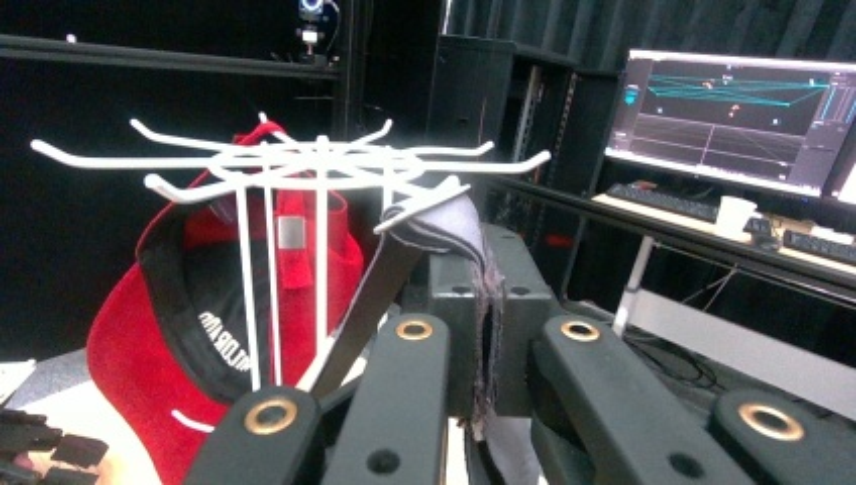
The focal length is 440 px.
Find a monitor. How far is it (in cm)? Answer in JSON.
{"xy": [737, 120], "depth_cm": 126.1}
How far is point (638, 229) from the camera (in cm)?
100.8
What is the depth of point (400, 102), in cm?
150.2
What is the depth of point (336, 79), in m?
1.48
